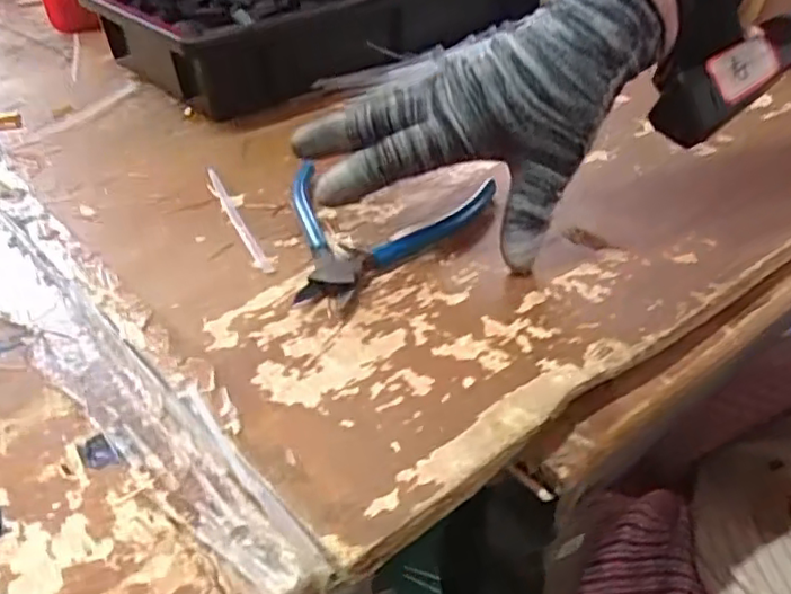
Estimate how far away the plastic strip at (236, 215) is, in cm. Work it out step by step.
Opposite edges: (207, 170), (268, 272)
Physical size: about 7.1 cm
Size in the image = sqrt((268 - 207)^2 + (272 - 170)^2) = 119 px
Focal length: about 700 px
Distance from the camera = focal length * physical size / size in the image = 700 * 7.1 / 119 = 41.8 cm
